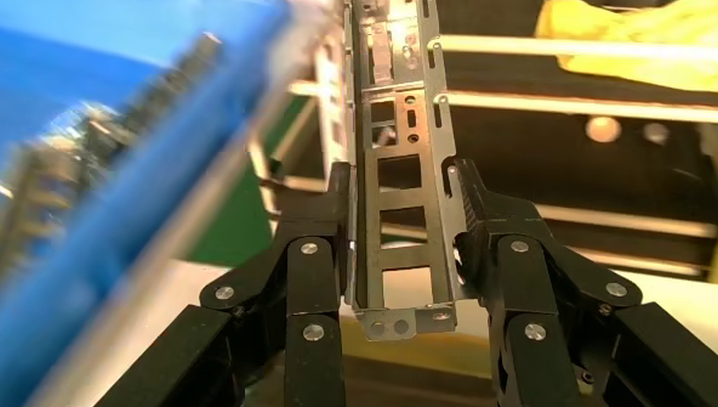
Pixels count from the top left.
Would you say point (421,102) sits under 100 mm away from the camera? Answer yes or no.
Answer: no
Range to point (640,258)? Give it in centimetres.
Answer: It's about 131.1 cm away.
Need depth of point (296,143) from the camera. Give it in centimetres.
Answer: The camera is 132.1 cm from point (296,143).
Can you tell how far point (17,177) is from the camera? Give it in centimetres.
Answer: Looks like 25.5 cm.
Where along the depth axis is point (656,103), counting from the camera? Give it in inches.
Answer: Estimated at 39.6 in.
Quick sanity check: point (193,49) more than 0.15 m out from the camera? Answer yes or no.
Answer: yes
